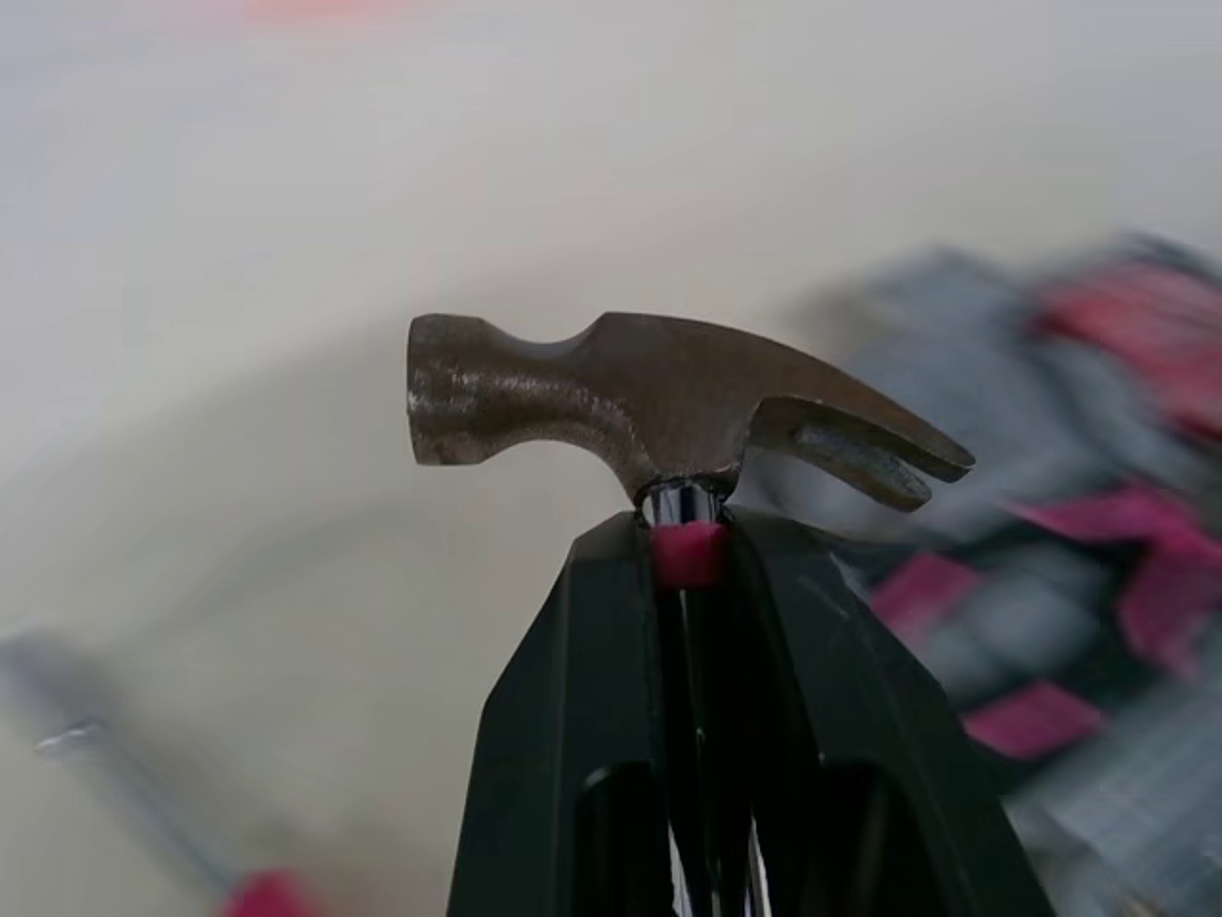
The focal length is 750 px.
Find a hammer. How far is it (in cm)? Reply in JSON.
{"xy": [650, 392], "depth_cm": 9.8}
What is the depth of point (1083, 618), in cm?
17.5
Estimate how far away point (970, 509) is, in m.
0.191
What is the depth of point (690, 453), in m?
0.096
